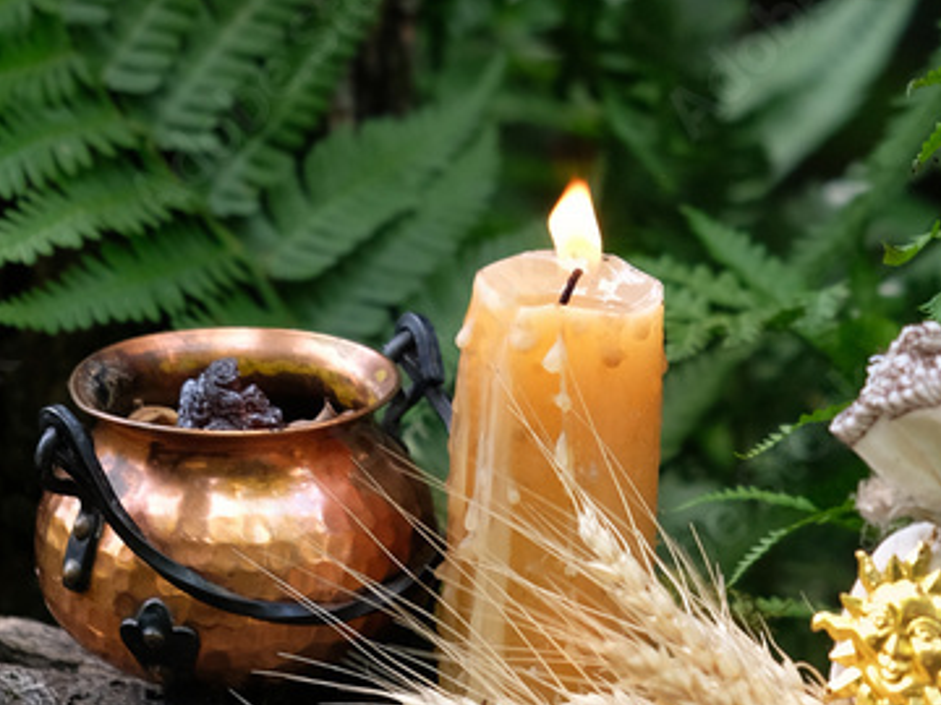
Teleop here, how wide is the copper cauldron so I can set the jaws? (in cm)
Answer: ~9.5 centimetres.
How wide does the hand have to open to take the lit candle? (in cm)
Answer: ~5.3 centimetres.
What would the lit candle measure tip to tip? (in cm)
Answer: ~13.8 centimetres.
